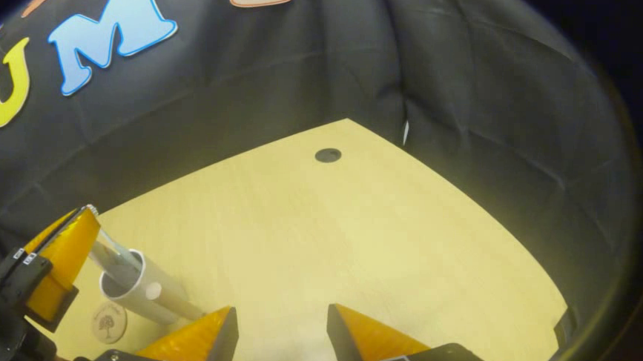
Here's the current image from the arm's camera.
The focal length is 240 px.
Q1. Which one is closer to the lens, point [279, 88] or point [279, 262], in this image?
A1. Point [279, 262].

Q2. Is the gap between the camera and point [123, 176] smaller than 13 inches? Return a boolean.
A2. False

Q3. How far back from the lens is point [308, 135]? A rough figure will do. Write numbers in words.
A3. Twenty-four inches.

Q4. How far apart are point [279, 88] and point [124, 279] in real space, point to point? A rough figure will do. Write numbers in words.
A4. Twenty-three inches.

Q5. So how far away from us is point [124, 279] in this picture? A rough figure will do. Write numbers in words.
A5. Seven inches.

